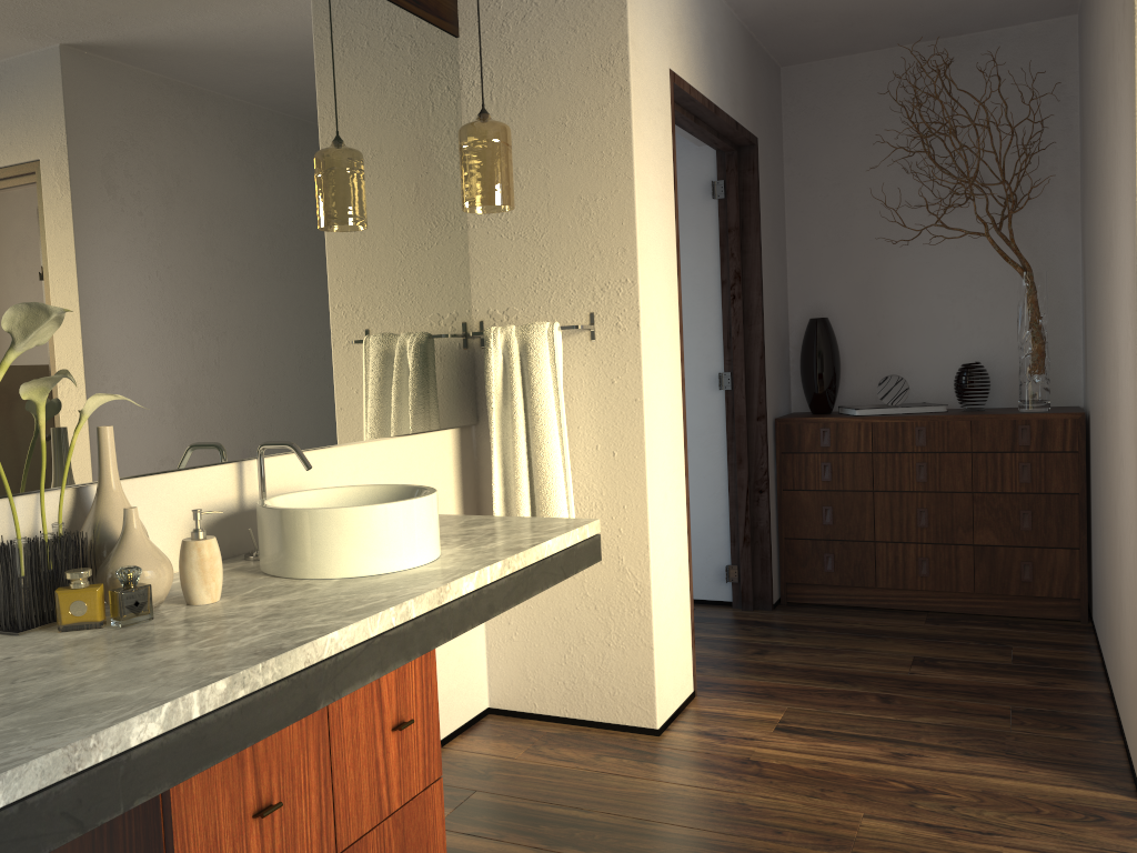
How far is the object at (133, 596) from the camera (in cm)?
153.2
